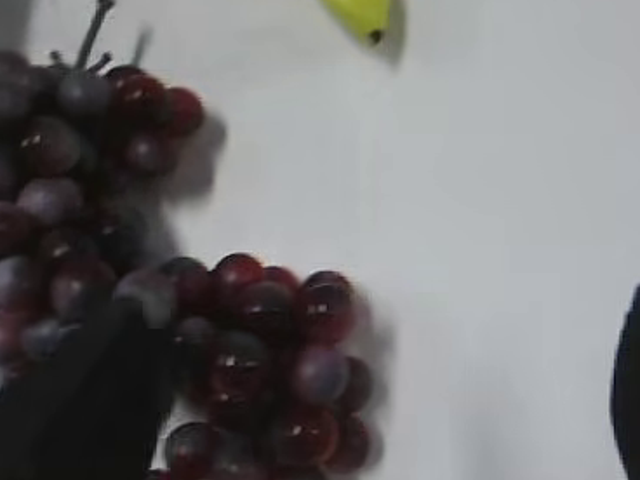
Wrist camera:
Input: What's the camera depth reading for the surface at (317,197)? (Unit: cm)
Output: Close to 30cm.
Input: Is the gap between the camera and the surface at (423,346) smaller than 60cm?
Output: yes
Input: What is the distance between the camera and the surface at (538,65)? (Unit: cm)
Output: The depth is 30cm.
